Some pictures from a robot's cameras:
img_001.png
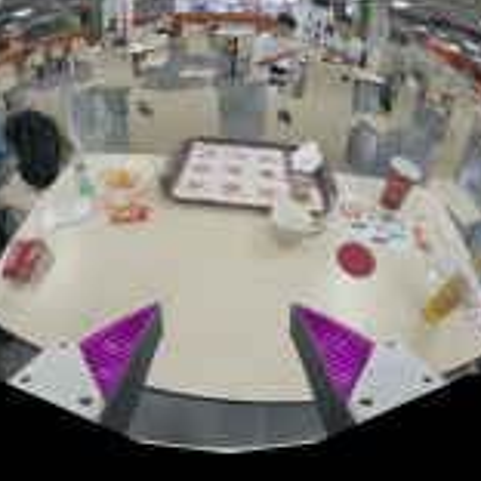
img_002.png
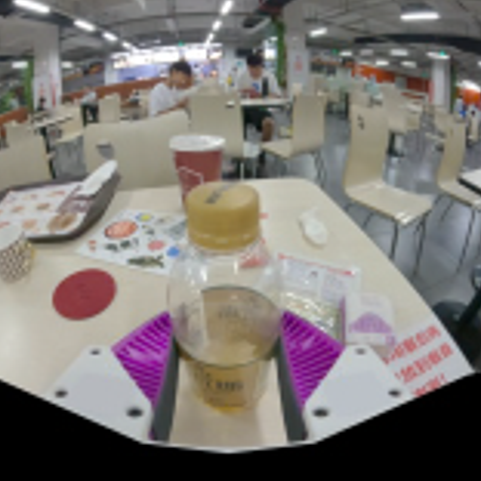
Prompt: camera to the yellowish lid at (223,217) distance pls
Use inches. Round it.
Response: roughly 3 in

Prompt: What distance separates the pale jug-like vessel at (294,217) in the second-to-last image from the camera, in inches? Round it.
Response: roughly 21 in

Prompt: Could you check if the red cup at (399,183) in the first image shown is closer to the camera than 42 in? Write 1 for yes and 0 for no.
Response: 1

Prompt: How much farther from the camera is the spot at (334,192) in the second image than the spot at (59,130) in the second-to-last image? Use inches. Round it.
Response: 55 in

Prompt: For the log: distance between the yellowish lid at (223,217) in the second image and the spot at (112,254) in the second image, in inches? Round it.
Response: roughly 13 in

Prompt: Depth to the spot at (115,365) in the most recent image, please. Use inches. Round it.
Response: roughly 3 in

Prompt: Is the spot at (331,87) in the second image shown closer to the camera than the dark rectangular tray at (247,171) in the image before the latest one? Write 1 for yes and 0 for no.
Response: 0

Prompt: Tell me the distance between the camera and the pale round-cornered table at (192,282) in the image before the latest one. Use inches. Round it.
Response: roughly 18 in

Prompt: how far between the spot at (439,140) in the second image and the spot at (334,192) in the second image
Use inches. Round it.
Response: roughly 91 in

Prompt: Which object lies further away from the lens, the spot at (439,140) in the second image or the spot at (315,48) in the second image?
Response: the spot at (315,48) in the second image

